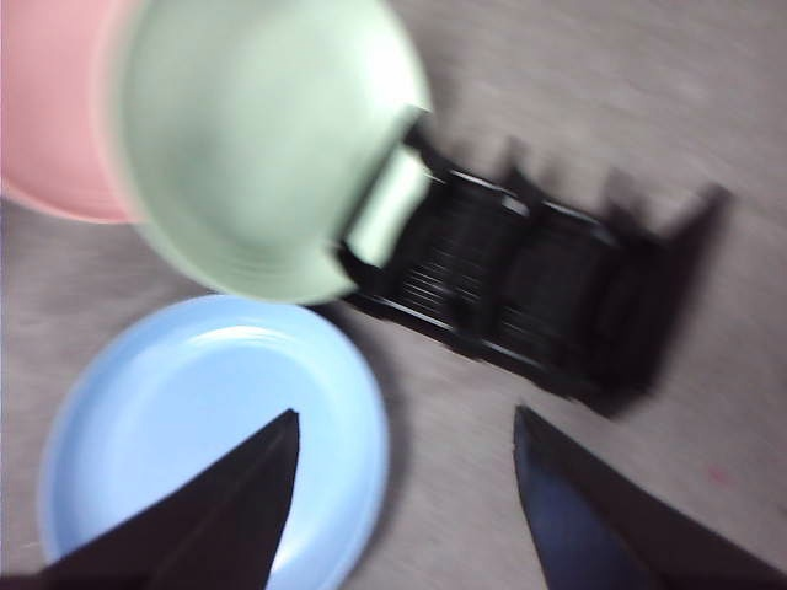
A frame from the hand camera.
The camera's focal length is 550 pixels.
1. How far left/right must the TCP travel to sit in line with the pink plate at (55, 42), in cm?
Left by 22.5 cm.
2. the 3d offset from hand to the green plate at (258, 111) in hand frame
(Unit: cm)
Left by 8.4 cm, then up by 5.4 cm, then forward by 23.6 cm.
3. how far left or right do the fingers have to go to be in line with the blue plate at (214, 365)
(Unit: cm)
Left by 12.3 cm.
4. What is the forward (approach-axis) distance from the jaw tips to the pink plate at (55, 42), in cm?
28.9 cm.
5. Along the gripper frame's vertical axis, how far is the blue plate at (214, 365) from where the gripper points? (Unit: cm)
Down by 10.3 cm.
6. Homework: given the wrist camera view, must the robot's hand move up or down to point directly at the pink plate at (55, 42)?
Up.
